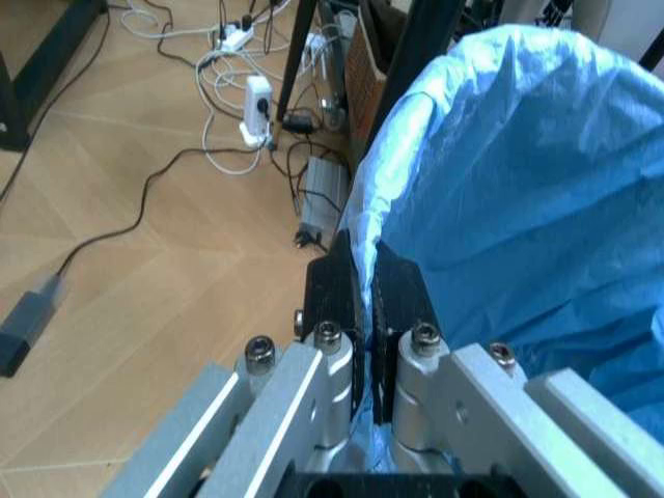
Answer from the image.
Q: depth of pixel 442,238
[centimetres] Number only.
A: 22.4
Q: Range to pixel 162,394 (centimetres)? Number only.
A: 68.6
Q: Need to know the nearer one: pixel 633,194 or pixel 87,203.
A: pixel 633,194
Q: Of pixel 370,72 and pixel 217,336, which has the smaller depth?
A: pixel 217,336
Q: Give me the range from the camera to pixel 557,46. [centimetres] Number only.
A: 15.3
